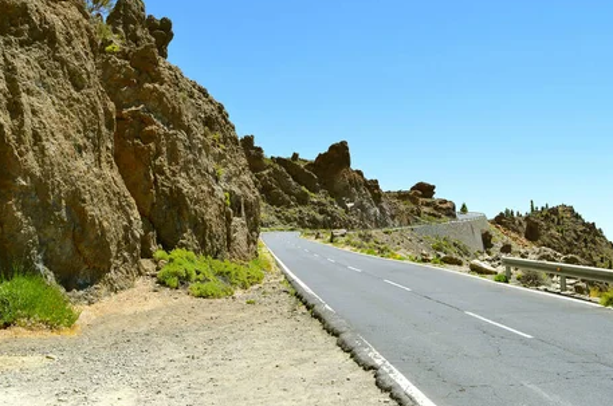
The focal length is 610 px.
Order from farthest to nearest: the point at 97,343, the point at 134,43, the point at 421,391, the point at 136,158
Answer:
the point at 134,43 > the point at 136,158 > the point at 97,343 > the point at 421,391

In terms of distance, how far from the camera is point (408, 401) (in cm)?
695

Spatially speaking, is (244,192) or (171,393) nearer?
(171,393)

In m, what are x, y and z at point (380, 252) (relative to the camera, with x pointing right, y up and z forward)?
(5.68, -3.83, 47.41)

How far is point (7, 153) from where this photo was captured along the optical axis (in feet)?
40.3

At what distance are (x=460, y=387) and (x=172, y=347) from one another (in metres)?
5.32

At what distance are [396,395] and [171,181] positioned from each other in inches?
549

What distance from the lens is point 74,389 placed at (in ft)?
24.8

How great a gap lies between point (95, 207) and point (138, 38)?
10796mm

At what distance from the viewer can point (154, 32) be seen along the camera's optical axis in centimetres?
2481

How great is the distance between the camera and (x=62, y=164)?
13927 mm

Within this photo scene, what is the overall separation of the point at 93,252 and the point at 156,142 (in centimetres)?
596

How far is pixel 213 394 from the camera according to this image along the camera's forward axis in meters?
7.69

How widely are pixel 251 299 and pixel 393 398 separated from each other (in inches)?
415

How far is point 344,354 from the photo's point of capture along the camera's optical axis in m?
9.97

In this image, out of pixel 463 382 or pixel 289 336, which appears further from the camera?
pixel 289 336

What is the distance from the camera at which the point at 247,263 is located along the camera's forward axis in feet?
81.6

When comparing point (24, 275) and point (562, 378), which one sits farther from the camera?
point (24, 275)

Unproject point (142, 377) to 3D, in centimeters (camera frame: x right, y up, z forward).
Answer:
(-229, -243, 850)

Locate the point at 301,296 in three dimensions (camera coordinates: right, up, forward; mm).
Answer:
(-161, -2699, 17605)

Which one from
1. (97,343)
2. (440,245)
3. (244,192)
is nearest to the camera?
(97,343)

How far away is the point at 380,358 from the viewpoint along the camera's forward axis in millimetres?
9308

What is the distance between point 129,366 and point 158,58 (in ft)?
51.1
